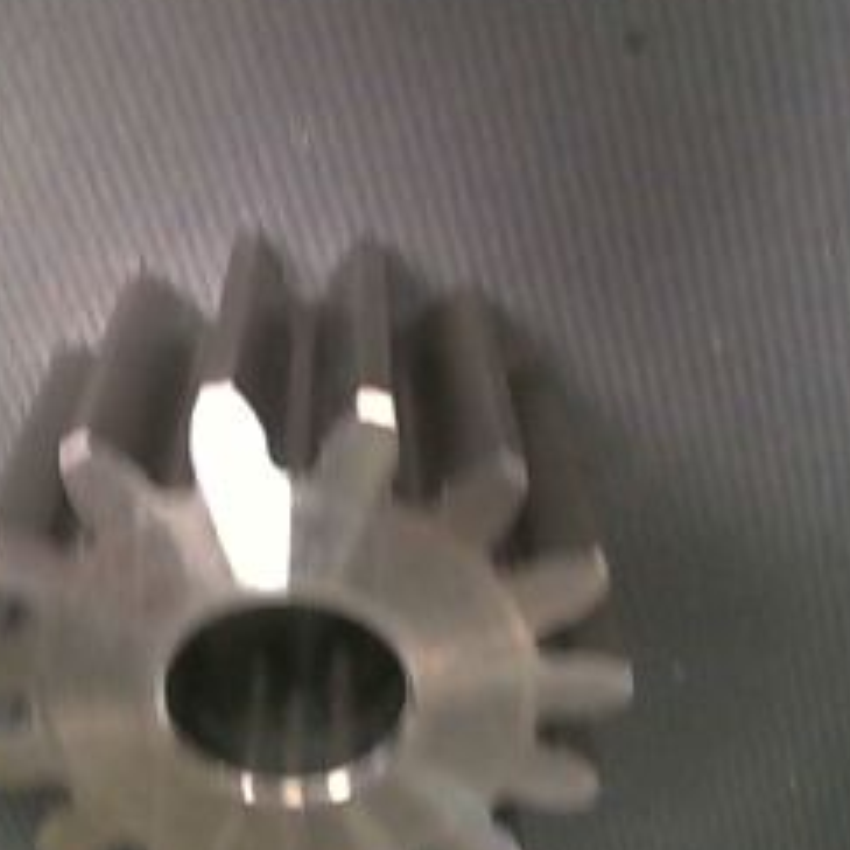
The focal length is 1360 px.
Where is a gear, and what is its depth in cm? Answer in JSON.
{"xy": [285, 550], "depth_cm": 7.9}
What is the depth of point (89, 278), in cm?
9.8
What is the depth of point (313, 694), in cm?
9.0
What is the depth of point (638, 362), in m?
0.101
